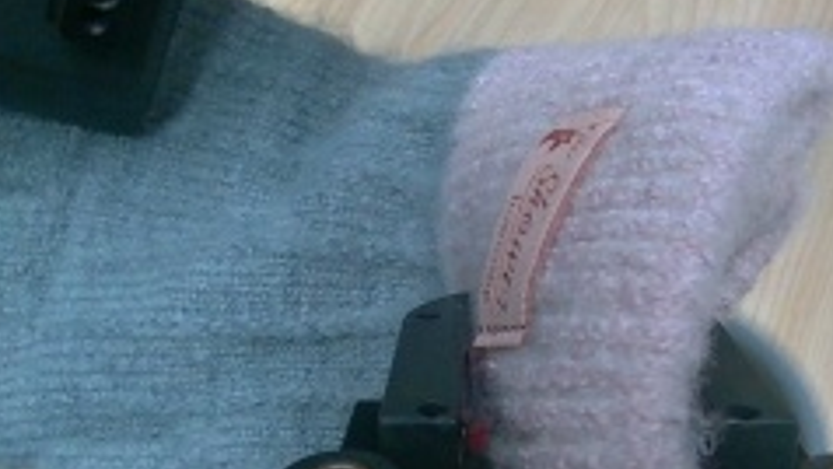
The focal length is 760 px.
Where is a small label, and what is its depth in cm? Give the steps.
Pixel: (547, 222)
Edge pixels: (482, 347), (584, 113)
Size in pixels = sqrt((584 - 482)^2 + (347 - 113)^2) = 255 px
True size: about 3.3 cm
Distance from the camera = focal length * true size / size in pixels = 760 * 3.3 / 255 = 9.8 cm
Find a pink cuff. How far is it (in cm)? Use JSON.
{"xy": [652, 267], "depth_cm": 8.2}
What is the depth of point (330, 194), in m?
0.122
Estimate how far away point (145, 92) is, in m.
0.101
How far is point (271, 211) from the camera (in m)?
0.125
